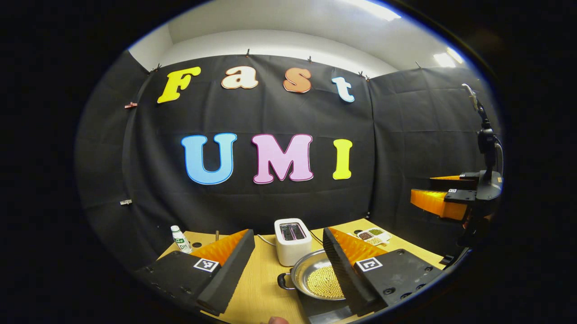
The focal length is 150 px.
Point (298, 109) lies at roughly 846 mm from the camera.
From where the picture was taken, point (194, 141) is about 683 mm away.
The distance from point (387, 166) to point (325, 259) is 915 mm.
